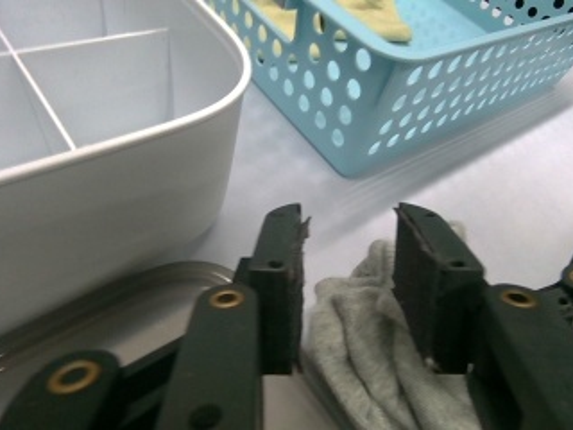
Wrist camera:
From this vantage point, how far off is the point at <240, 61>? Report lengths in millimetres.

about 133 millimetres

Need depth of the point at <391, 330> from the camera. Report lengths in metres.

about 0.117 metres

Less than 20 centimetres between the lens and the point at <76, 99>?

yes

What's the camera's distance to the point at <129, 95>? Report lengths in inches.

about 7.2 inches

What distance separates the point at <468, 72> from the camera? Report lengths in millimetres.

about 198 millimetres

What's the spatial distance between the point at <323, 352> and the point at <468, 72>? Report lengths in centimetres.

about 16.2 centimetres

